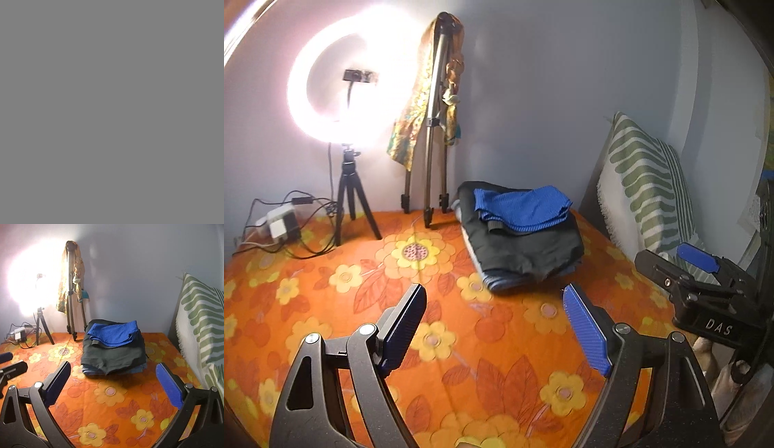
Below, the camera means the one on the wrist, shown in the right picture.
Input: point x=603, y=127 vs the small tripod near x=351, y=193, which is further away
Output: Point x=603, y=127.
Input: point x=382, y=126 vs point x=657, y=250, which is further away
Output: Point x=657, y=250.
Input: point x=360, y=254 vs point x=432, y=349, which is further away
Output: Point x=360, y=254.
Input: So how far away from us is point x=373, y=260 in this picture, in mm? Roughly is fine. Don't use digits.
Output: Three hundred seventy-five millimetres.
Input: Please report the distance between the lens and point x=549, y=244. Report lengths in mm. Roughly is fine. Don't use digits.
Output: Four hundred twenty-three millimetres.
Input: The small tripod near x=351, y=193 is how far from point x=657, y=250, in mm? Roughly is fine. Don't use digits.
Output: Eight hundred forty-four millimetres.
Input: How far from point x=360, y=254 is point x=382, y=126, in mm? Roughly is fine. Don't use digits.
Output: Two hundred ninety-one millimetres.
